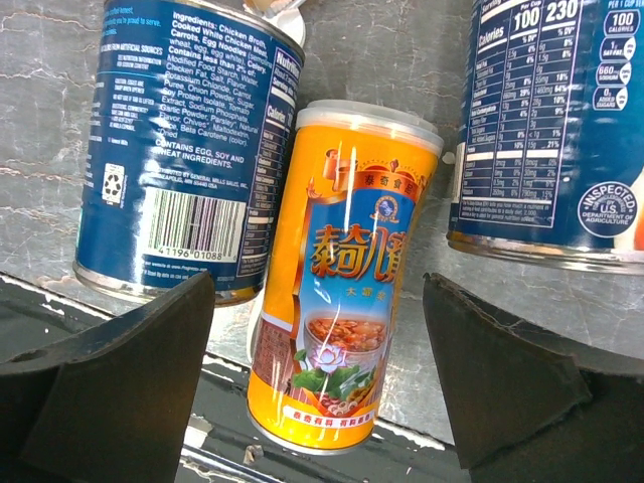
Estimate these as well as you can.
Q: Any idea how far the point at (140, 169) is from the orange can @ (342, 271)?
[1] 48 mm
[2] 145 mm
[3] 83 mm
[4] 251 mm
A: 3
Q: Find the distance between the orange can @ (342, 271) and the camera.
[1] 154 mm
[2] 284 mm
[3] 83 mm
[4] 523 mm
A: 1
Q: how far away is the point at (69, 155) from the point at (263, 59)
[1] 84 mm
[2] 157 mm
A: 2
Q: Need depth of the point at (140, 169) from the camera.
[1] 141 mm
[2] 36 mm
[3] 71 mm
A: 1
